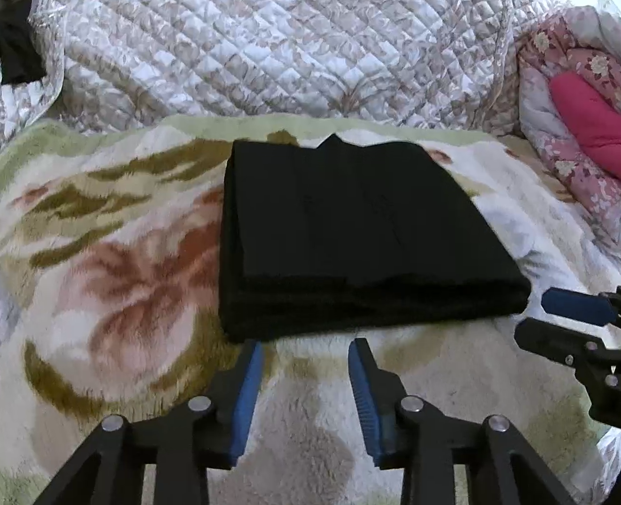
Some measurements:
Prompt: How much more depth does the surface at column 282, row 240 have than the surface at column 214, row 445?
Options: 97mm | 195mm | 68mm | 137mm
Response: 97mm

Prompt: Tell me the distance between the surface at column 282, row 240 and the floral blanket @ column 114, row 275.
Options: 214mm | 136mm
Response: 136mm

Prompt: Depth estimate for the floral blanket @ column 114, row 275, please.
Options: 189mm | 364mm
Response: 189mm

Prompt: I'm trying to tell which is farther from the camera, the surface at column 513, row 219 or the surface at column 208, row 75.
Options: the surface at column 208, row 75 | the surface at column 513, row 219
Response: the surface at column 208, row 75

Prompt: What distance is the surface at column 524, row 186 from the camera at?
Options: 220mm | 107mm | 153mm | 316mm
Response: 316mm

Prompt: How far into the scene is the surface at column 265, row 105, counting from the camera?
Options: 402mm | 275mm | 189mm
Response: 402mm

